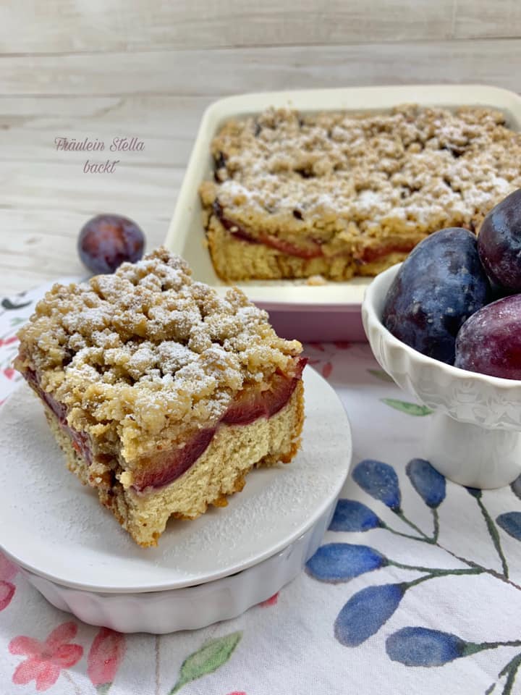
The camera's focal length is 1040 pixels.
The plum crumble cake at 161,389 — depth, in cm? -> It's roughly 29.4 centimetres from the lens.
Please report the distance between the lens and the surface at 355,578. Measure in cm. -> Estimated at 31.8 centimetres.
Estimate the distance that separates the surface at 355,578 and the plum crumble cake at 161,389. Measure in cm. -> Roughly 8.5 centimetres.
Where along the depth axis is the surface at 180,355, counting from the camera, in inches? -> That's 12.1 inches.
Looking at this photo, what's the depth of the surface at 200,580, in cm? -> Roughly 28.8 centimetres from the viewpoint.
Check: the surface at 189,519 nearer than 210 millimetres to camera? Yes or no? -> No
